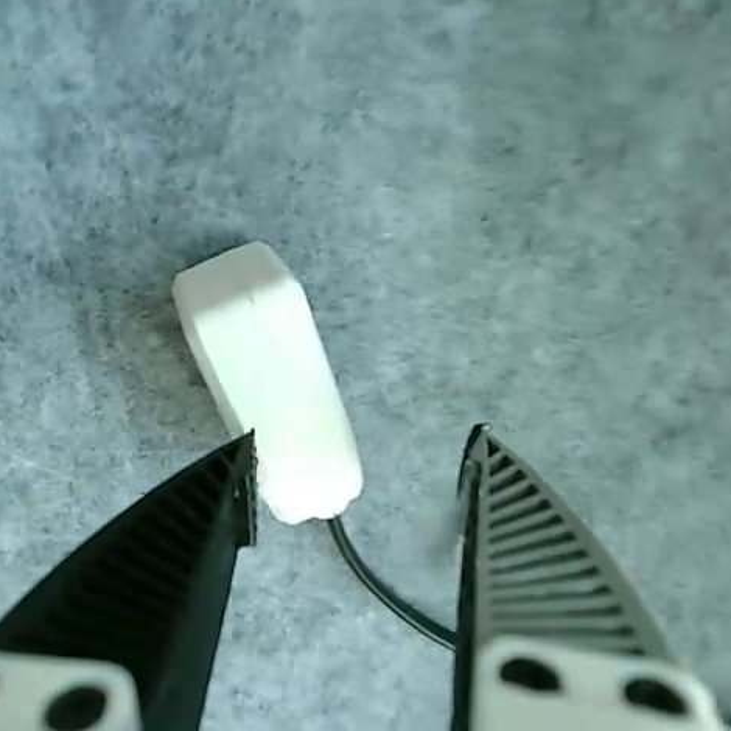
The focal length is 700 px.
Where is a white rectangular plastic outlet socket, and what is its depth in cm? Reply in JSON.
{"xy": [262, 374], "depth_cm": 12.4}
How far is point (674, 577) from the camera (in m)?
0.191
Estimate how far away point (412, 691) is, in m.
0.189
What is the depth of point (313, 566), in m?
0.172
